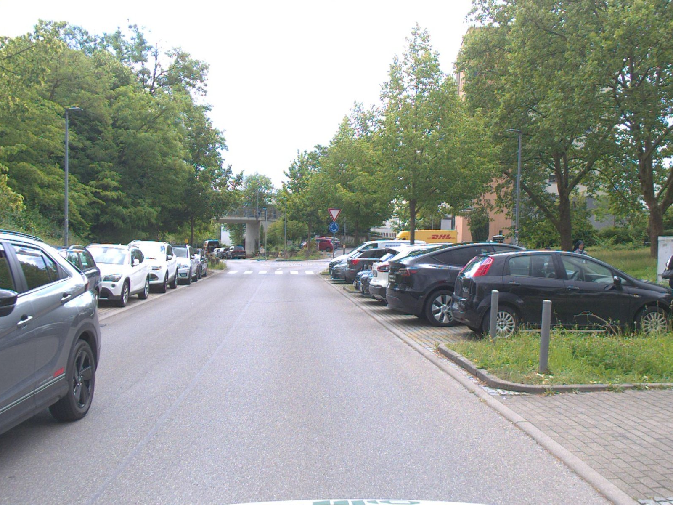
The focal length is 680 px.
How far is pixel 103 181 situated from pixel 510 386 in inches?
1216

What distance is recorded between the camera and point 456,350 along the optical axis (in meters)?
9.76

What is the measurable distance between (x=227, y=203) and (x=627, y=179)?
934 inches

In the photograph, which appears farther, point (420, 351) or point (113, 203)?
point (113, 203)

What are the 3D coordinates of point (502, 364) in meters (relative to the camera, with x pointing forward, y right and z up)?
(8.29, 2.02, -1.30)

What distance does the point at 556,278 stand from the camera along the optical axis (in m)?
11.3

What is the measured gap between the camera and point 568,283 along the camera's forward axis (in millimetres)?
11109

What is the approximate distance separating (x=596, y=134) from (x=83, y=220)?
2688 cm

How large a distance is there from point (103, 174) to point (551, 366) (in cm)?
2962

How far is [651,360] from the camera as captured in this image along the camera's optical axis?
314 inches

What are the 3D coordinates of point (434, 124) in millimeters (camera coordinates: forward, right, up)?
(24921, 3587, 4481)

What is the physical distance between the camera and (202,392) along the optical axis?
7.38 m

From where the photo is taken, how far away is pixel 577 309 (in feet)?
36.4

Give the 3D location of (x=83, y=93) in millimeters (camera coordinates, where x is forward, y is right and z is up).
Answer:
(37044, -13848, 8316)

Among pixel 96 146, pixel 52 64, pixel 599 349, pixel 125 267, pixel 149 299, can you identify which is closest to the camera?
pixel 599 349

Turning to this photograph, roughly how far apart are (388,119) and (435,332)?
12436 mm

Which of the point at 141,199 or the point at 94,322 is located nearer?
the point at 94,322

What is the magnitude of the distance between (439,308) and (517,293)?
8.19 ft

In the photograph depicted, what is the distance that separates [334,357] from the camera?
986 centimetres

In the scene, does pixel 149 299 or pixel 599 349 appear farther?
pixel 149 299

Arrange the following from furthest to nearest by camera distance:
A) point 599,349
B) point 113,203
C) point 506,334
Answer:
point 113,203 → point 506,334 → point 599,349

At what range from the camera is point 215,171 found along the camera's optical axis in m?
38.1

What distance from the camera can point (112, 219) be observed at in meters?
33.8
